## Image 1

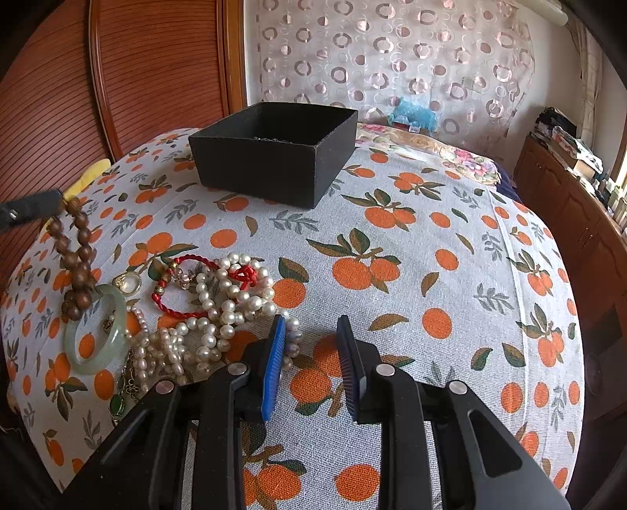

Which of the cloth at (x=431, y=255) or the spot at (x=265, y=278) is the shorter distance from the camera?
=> the spot at (x=265, y=278)
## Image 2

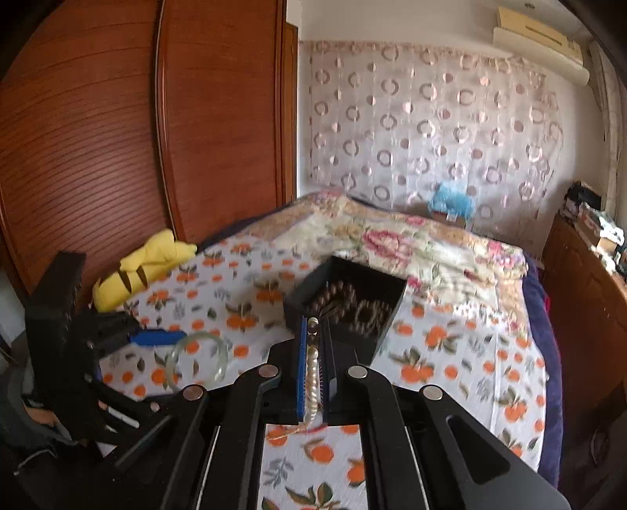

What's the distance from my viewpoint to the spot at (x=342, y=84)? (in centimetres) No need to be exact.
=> 168 centimetres
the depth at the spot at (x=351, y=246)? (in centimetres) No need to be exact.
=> 107 centimetres
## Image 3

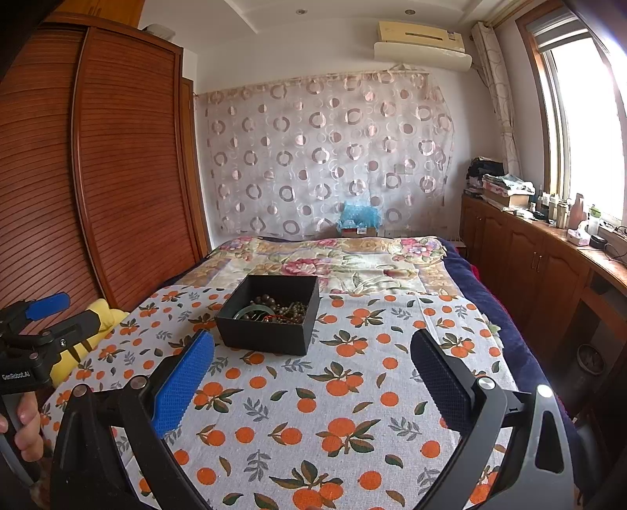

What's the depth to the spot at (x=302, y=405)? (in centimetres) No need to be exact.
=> 24 centimetres
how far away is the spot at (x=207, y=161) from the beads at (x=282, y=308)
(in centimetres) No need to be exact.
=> 224 centimetres
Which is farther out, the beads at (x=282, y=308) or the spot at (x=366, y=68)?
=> the spot at (x=366, y=68)
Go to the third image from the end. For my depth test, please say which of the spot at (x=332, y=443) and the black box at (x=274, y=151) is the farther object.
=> the black box at (x=274, y=151)
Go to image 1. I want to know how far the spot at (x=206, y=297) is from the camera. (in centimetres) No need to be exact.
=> 13 centimetres
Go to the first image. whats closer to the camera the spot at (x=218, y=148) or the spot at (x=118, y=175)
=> the spot at (x=218, y=148)
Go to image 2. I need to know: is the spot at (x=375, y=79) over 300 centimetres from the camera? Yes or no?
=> no
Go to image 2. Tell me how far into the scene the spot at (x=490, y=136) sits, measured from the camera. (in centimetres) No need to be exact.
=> 128 centimetres
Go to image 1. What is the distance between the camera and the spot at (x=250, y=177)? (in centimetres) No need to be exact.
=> 19 centimetres
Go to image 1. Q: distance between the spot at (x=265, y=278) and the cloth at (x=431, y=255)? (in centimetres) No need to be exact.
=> 12 centimetres
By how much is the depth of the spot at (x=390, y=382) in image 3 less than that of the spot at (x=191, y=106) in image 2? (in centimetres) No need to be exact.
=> 47 centimetres
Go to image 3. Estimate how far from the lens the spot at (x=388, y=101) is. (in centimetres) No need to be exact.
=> 164 centimetres
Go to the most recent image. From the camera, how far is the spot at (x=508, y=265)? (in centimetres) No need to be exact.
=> 120 centimetres
